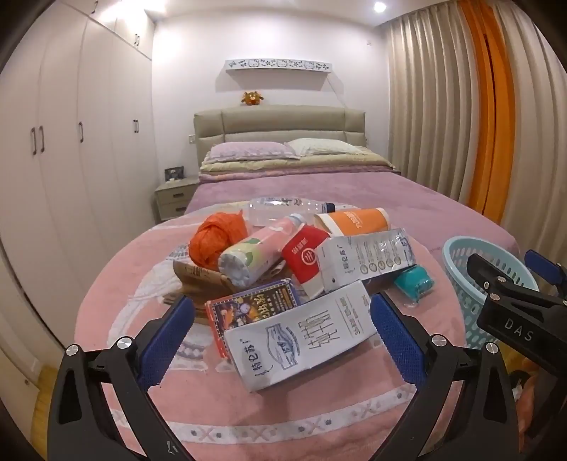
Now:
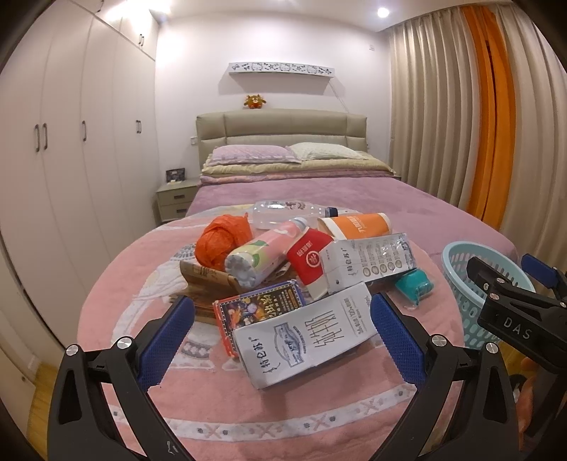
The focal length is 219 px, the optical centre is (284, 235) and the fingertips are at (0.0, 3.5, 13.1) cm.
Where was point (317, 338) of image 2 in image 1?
[311, 340]
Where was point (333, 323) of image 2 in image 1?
[328, 323]
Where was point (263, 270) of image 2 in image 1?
[256, 268]
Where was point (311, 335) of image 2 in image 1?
[305, 336]
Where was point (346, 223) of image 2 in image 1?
[343, 219]
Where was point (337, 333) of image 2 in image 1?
[332, 334]
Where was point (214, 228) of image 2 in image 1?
[208, 226]
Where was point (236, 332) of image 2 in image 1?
[227, 333]
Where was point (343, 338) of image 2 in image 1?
[339, 339]
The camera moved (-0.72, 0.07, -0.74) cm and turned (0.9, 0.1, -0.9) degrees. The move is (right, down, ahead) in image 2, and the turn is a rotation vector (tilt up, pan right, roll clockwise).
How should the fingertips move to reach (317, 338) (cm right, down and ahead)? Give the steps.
Same point in image 1: (311, 340)
Lens distortion: small
Corrected for the turn = (311, 340) rotated by (-0.9, -0.1, 0.9) degrees = (309, 345)
Parallax in x = 309 - 317 = -8 px, too small to triangulate
Depth: about 16.9 cm
Right of the camera: about 2.8 cm
Down from the camera: about 8.7 cm
Offset = (right, down, depth) - fingertips = (2.8, 8.7, 16.9) - (0.0, 3.5, 13.1) = (2.8, 5.2, 3.8) cm
Between the fingers? no
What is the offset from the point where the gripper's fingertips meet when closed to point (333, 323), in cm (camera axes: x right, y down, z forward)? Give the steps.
Same point in image 1: (328, 323)
Lens distortion: small
Corrected for the turn = (328, 323) rotated by (-0.9, -0.1, 0.9) degrees = (326, 328)
Parallax in x = 326 - 333 = -7 px, too small to triangulate
Depth: about 17.8 cm
Right of the camera: about 4.3 cm
Down from the camera: about 7.7 cm
Offset = (right, down, depth) - fingertips = (4.3, 7.7, 17.8) - (0.0, 3.5, 13.1) = (4.3, 4.2, 4.7) cm
Between the fingers? no
